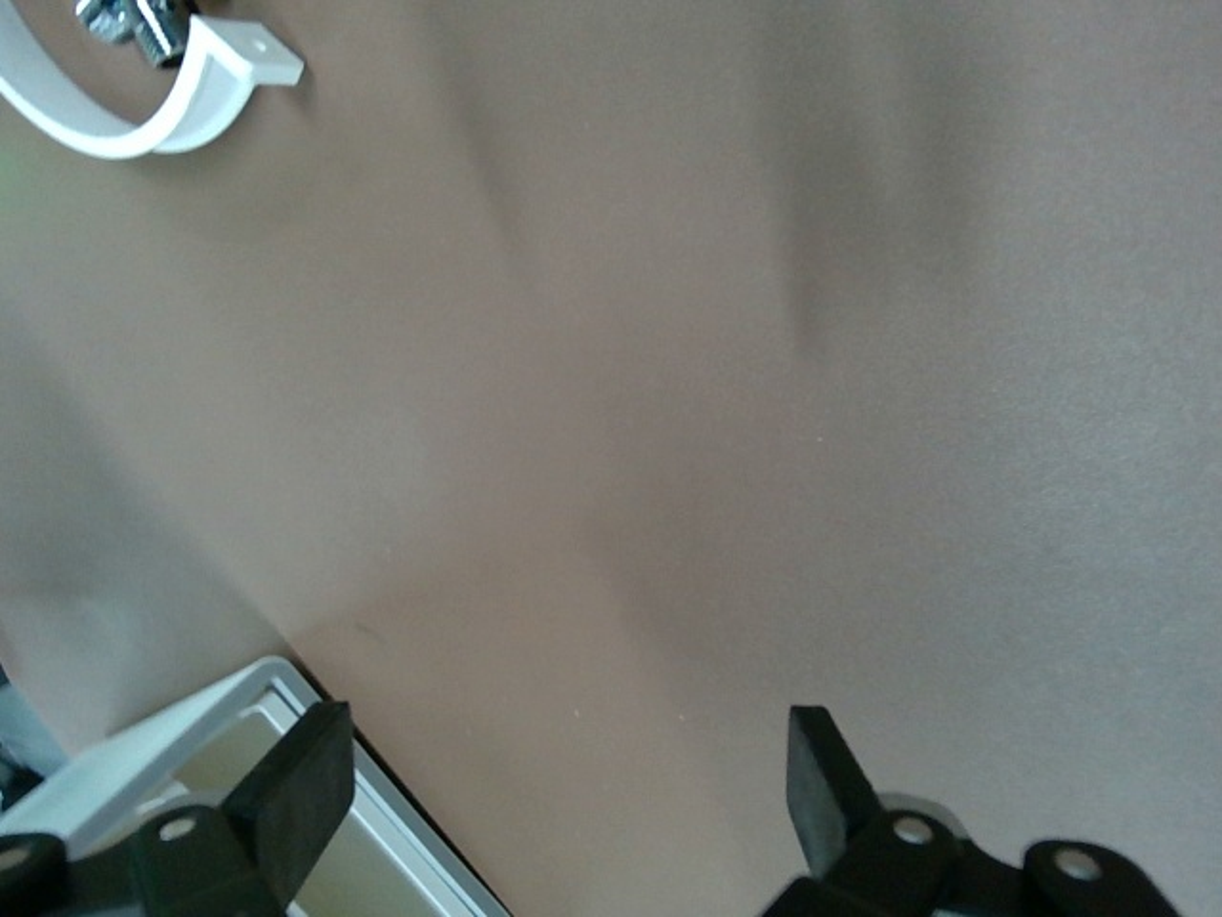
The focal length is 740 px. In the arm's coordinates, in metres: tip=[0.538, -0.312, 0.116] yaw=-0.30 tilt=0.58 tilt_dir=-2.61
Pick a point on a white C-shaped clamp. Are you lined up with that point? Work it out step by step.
White C-shaped clamp: pixel (231, 58)
Where the gripper would land: (724, 490)
Error right in the picture ≈ -0.165 m
Error up in the picture ≈ 0.137 m
Picture right, in the arm's axes = (cos(yaw), sin(yaw)) = (cos(-0.30), sin(-0.30)) = (0.955, -0.296)
Picture up, in the arm's axes = (-sin(yaw), cos(yaw)) = (0.296, 0.955)
Move = error right * picture right + error up * picture up = -0.165 * (0.955, -0.296) + 0.137 * (0.296, 0.955) = (-0.117, 0.180) m
Goal = tip + move = (0.538, -0.312) + (-0.117, 0.180) = (0.421, -0.132) m
Distance to move = sqrt((-0.117)^2 + 0.180^2) = 0.215 m
Lined up (within 0.02 m)? 0.215 >= 0.02, so no
